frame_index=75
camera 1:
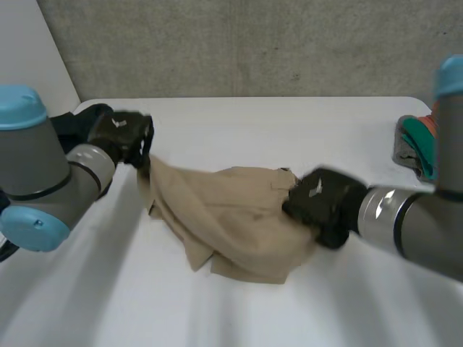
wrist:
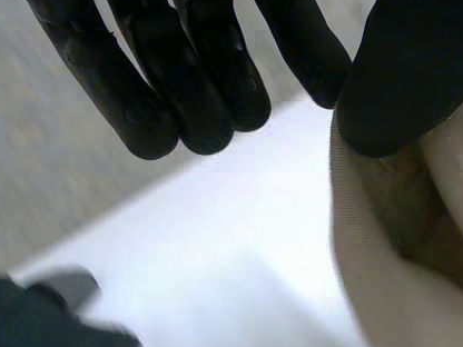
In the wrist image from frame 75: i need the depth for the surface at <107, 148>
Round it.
The surface at <107, 148> sits about 61 cm away.
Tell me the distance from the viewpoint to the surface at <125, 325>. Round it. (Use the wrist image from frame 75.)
The camera is 35 cm from the surface at <125, 325>.
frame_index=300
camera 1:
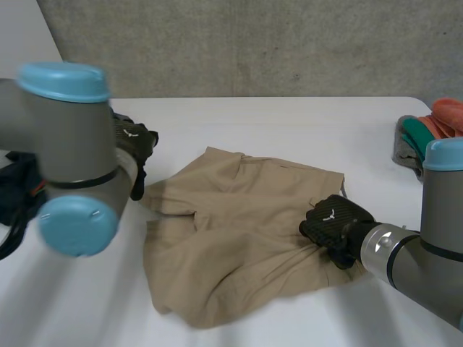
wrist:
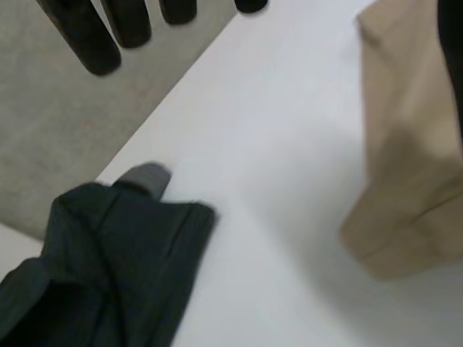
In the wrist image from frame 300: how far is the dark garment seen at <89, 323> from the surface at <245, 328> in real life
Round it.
Roughly 15 cm.
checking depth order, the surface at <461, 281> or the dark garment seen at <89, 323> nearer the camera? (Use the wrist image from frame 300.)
The surface at <461, 281>, I think.
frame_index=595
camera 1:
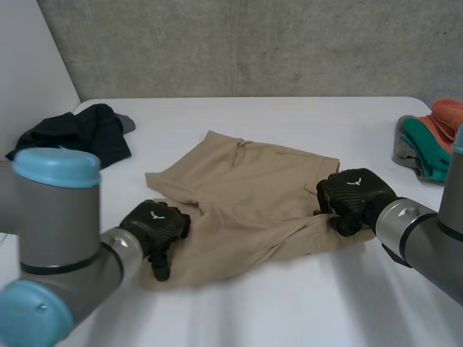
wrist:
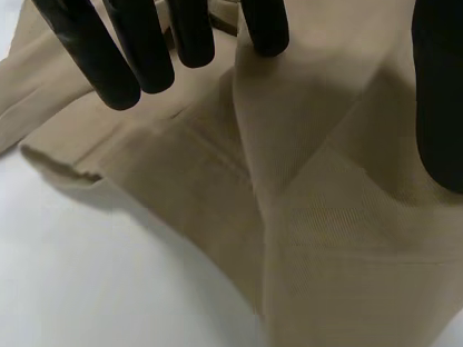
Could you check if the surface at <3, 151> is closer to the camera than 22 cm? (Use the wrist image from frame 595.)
No
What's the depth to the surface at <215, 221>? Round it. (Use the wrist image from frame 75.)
It's roughly 44 cm from the lens.
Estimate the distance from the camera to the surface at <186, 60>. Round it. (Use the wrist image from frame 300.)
I'd estimate 67 cm.
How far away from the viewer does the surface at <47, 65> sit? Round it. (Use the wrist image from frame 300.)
Roughly 62 cm.
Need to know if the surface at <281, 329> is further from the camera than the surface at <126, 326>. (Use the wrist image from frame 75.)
No
